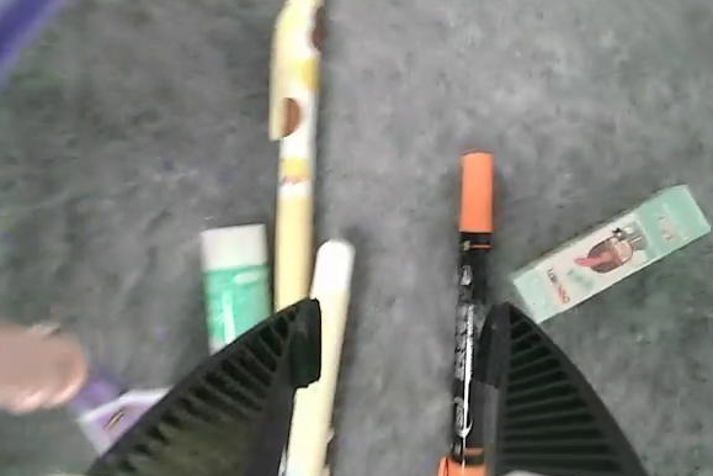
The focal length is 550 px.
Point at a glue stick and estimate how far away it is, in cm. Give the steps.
Pixel: (235, 287)
Endpoints: (203, 290), (268, 285)
Apparent size = √((268 - 203)² + (290 - 285)²) = 65 px
Physical size ≈ 2.1 cm
Distance = focal length × physical size / apparent size = 550 × 2.1 / 65 = 17.8 cm
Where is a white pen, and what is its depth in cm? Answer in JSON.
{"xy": [330, 306], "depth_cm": 18.4}
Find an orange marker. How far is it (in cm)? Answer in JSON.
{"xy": [469, 287], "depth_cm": 18.4}
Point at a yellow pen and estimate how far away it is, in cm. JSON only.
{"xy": [292, 115], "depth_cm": 18.8}
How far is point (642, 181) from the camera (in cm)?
18.9
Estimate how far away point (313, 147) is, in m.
0.192
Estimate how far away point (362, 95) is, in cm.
19.6
